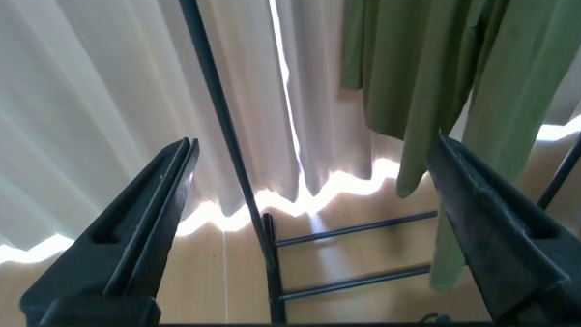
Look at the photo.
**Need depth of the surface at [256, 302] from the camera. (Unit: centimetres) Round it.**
81 centimetres

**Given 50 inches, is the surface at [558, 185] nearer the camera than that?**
yes

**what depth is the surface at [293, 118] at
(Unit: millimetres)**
767 millimetres

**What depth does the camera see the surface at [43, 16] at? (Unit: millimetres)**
549 millimetres

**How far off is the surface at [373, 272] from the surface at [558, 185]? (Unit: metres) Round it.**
0.48 metres

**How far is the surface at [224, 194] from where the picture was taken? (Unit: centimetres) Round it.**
93 centimetres

